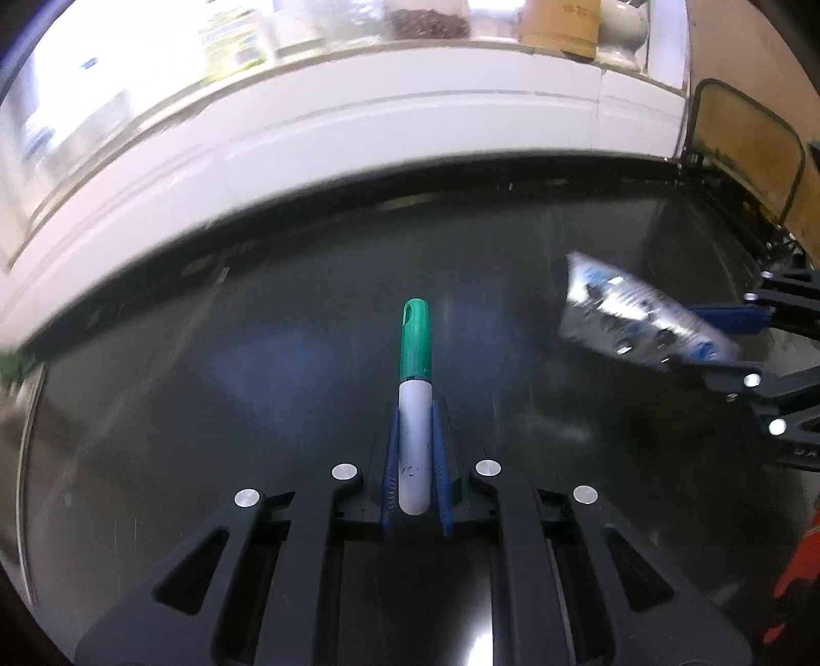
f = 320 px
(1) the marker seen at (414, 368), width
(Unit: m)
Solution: I'd estimate 0.013 m.
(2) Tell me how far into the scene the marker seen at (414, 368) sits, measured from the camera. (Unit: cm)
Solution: The marker seen at (414, 368) sits about 12.7 cm away.
